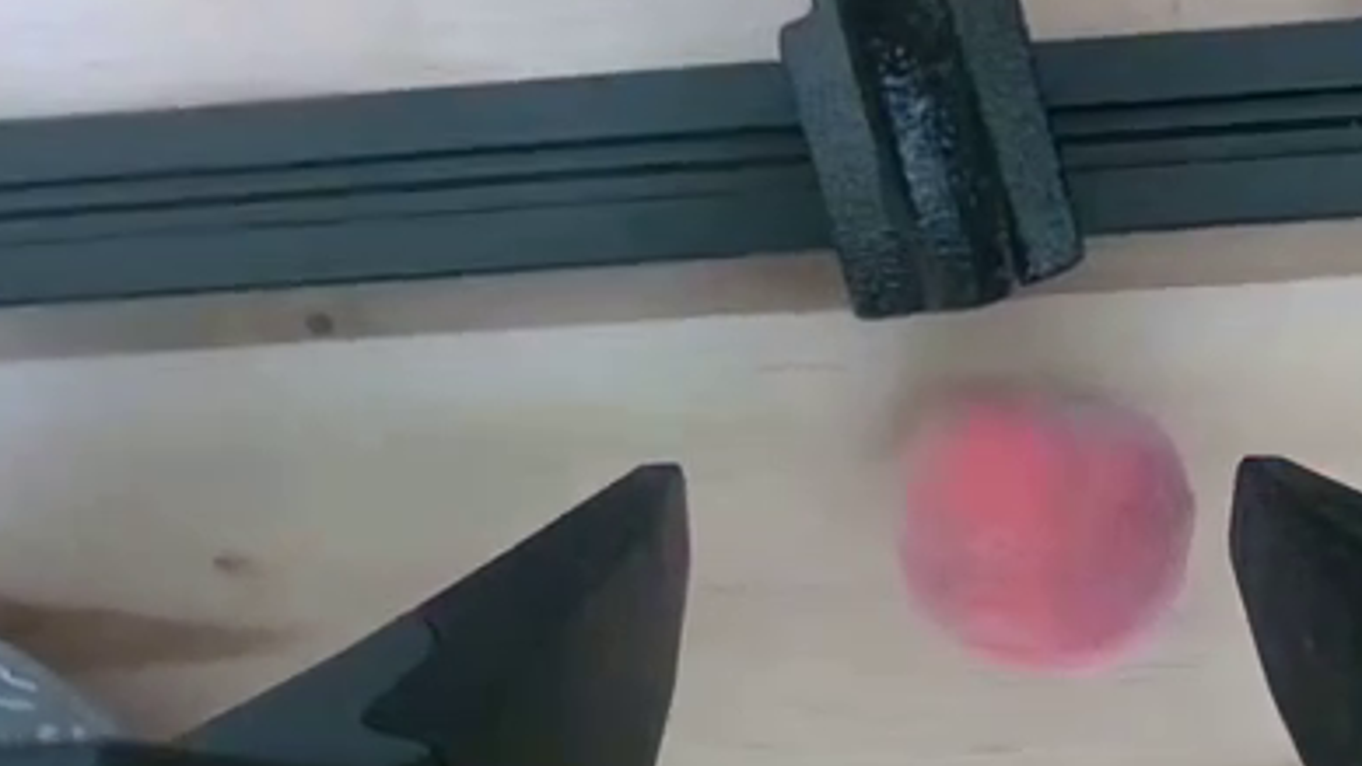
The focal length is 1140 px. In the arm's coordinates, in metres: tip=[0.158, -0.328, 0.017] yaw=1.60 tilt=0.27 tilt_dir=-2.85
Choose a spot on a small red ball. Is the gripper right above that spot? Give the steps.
Small red ball: pixel (1048, 491)
Where the gripper would land: (959, 440)
Gap right in the picture: about 0.010 m
Gap up in the picture: about -0.005 m
Picture right, in the arm's axes = (cos(yaw), sin(yaw)) = (cos(1.60), sin(1.60)) = (-0.029, 1.000)
Picture up, in the arm's axes = (-sin(yaw), cos(yaw)) = (-1.000, -0.029)
Move = gap right * picture right + gap up * picture up = 0.010 * (-0.029, 1.000) + (-0.005) * (-1.000, -0.029) = (0.005, 0.010) m
Goal = tip + move = (0.158, -0.328) + (0.005, 0.010) = (0.163, -0.318) m
Distance to move = sqrt(0.005^2 + 0.010^2) = 0.011 m
Lined up (within 0.02 m)? 0.011 < 0.02, so yes
